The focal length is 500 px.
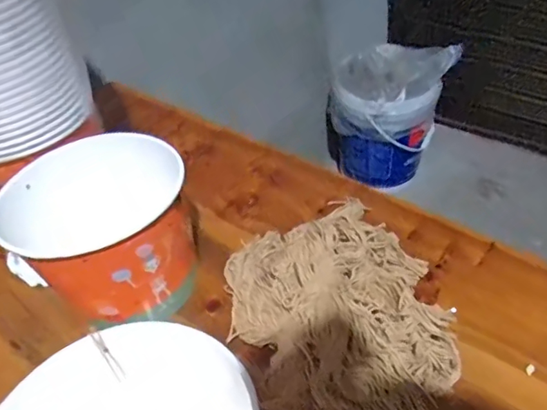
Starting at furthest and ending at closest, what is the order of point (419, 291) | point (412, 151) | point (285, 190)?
point (412, 151) → point (285, 190) → point (419, 291)

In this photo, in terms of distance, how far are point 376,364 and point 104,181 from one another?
0.293 metres

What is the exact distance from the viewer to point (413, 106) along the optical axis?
4.541 ft

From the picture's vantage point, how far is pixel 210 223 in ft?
1.988

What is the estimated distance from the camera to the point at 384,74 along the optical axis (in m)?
1.501

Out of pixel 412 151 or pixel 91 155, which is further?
pixel 412 151

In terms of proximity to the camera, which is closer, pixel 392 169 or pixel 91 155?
pixel 91 155

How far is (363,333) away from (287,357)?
0.220 ft

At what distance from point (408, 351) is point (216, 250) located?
0.811 feet

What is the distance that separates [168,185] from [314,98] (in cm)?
121.3

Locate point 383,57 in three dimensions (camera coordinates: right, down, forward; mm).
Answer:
(334, -446, 1479)

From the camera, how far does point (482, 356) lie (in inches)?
17.04

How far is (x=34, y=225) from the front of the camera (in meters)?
0.440

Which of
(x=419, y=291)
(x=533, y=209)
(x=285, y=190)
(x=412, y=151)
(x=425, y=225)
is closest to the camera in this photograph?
(x=419, y=291)

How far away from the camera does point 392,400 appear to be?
1.238 feet

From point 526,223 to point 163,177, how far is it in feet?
4.701

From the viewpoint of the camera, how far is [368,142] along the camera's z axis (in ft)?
4.819

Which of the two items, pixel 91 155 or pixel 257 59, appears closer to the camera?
pixel 91 155

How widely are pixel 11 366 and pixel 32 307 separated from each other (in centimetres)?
6.5

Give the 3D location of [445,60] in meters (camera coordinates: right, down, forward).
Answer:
(0.517, -0.434, 1.446)

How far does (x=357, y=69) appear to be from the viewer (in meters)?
1.489

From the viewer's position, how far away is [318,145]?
169.8 cm

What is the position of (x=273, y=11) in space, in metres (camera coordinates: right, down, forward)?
(0.005, -0.579, 1.496)
